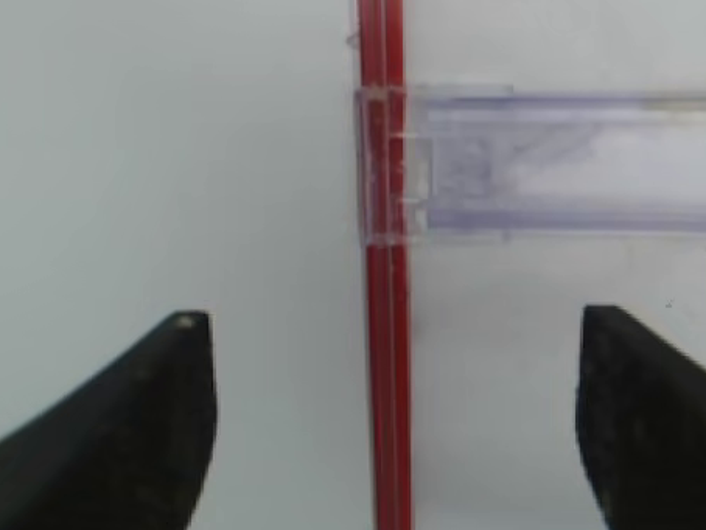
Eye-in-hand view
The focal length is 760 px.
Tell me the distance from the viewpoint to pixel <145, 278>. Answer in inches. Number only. 8.4
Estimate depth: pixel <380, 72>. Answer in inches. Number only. 7.1
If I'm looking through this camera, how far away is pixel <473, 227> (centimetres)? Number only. 19.3
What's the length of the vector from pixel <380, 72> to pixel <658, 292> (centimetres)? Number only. 9.0
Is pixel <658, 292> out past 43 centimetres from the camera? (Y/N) N
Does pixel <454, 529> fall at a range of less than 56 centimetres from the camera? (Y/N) Y
